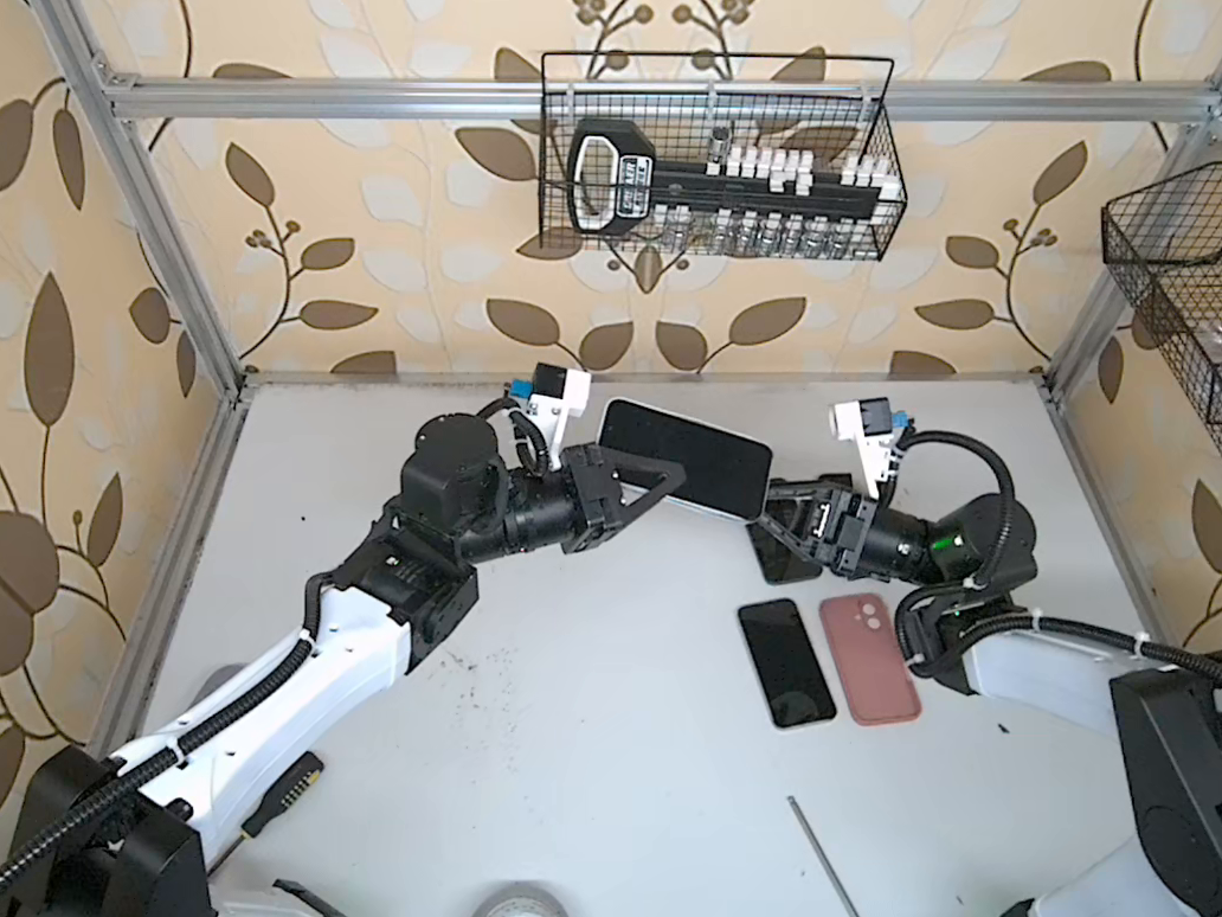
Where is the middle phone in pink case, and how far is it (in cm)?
(793, 687), 93.3 cm
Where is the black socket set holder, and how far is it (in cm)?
(615, 185), 85.1 cm
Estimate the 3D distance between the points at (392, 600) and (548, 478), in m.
0.16
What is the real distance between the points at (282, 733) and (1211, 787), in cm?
50.2
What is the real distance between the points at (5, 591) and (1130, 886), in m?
0.94
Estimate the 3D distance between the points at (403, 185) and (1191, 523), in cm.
99.8
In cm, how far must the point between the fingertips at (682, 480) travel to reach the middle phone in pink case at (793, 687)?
34.9
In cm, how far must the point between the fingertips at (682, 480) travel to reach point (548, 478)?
11.4
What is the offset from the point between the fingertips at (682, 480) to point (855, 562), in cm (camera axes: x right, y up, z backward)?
13.6, -6.5, 1.3
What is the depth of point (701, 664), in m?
0.95
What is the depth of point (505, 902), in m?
0.77
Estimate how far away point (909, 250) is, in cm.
110.4
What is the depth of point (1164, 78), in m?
0.92
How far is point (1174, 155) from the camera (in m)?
0.99
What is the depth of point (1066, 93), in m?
0.92
